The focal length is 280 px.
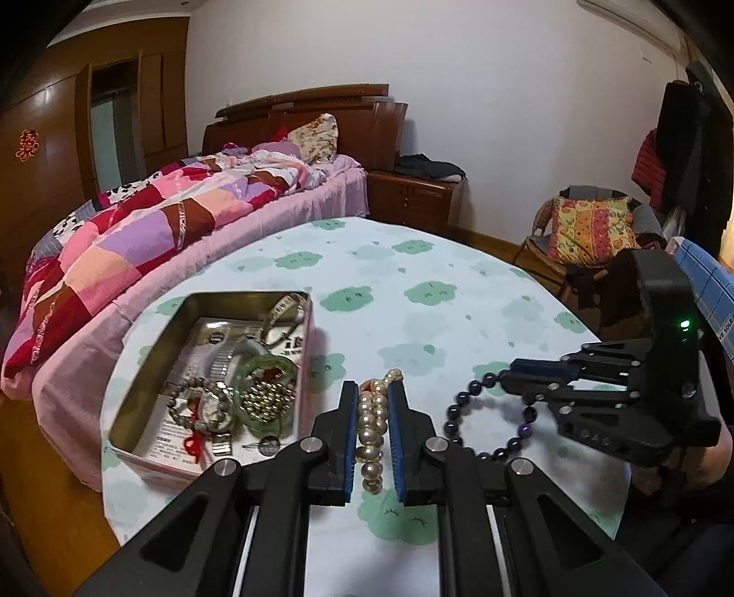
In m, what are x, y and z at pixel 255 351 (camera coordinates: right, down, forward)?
(-0.113, 0.034, 0.261)

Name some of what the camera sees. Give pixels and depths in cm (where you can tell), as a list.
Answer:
- cloud-print tablecloth [413,285]: 37.4 cm
- patchwork quilt [152,230]: 67.5 cm
- metal watch band [230,354]
- grey bead bracelet [193,400]
- green bangle [262,368]
- pearl strand [373,427]

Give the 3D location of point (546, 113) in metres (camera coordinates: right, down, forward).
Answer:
(1.111, -1.279, 1.163)

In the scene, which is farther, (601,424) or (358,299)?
(358,299)

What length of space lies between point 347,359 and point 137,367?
9.37 inches

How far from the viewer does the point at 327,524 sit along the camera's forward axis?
152 millimetres

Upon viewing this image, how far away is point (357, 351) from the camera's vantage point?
0.931ft

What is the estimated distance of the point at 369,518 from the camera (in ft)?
0.516

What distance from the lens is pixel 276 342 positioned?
0.925ft

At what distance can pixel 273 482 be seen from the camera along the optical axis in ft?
0.203

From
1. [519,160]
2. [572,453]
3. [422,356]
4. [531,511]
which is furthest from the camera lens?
[519,160]

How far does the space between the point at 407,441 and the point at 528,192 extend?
78.32 inches

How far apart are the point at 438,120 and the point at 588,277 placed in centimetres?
141.7

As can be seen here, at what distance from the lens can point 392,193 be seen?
1.578 m

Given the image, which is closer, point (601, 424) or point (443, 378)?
point (601, 424)

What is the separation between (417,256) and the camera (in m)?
0.430

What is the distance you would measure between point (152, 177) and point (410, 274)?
222.0cm

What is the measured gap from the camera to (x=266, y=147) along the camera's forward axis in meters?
1.421
